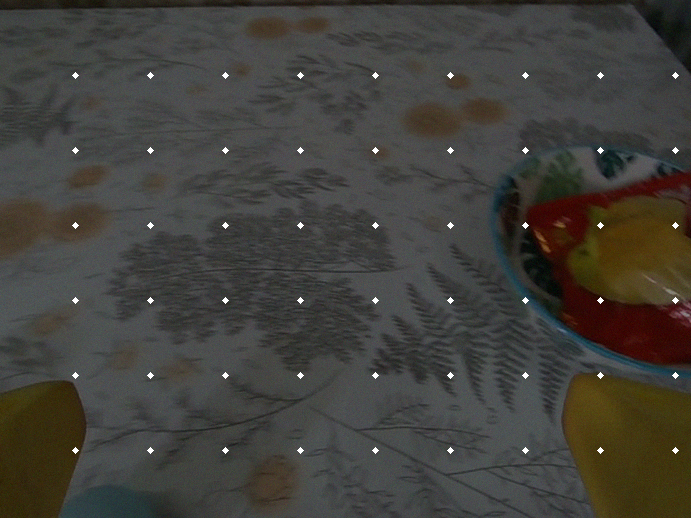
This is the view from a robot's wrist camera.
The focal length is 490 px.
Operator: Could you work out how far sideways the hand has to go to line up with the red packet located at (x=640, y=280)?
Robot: 13.0 cm right.
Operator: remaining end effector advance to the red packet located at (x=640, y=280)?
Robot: 9.5 cm.
